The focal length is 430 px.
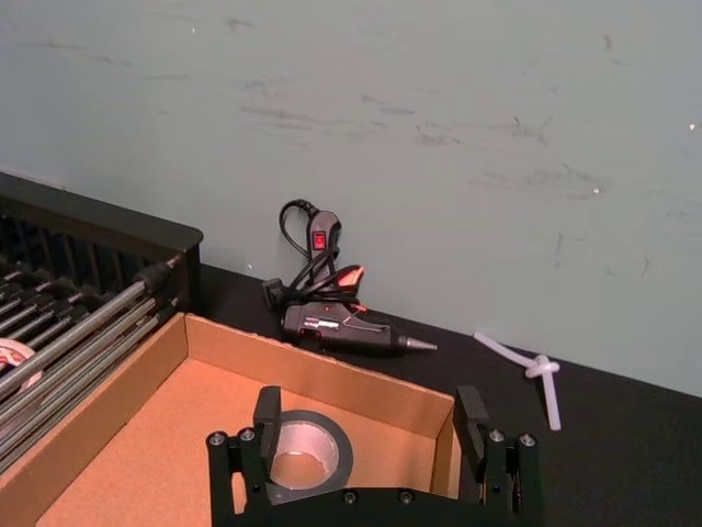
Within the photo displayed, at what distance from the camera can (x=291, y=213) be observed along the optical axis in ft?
1.23

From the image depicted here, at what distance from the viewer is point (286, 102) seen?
0.33 m

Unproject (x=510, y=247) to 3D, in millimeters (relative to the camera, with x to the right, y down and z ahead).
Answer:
(122, -17, 334)

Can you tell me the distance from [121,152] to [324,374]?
28.7 centimetres

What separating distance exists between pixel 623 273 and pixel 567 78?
0.15 meters

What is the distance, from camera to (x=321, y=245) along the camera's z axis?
1.132 ft

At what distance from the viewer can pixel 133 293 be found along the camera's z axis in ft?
0.85

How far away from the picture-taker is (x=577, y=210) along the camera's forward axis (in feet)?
1.00

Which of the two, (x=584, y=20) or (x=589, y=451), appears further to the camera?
(x=589, y=451)

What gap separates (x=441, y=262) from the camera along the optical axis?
358 millimetres

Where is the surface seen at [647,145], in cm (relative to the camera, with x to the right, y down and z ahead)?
(18.8, -8.0, 27.4)

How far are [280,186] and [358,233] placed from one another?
0.08 m

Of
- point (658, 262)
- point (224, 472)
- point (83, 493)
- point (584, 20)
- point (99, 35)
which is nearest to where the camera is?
point (224, 472)

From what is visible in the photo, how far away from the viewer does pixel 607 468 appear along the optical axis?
288 mm

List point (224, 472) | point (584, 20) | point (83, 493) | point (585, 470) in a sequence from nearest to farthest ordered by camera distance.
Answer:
point (224, 472)
point (83, 493)
point (584, 20)
point (585, 470)

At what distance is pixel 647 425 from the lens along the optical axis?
1.068 ft

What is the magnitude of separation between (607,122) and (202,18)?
293mm

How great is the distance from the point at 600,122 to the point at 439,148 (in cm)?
10.4

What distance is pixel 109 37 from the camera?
1.139 ft

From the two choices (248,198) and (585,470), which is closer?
(585,470)

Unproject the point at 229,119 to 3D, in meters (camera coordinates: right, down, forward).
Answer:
(-0.101, -0.122, 0.350)

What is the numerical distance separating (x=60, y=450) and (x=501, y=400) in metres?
0.28

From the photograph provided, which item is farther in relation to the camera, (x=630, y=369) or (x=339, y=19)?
(x=630, y=369)
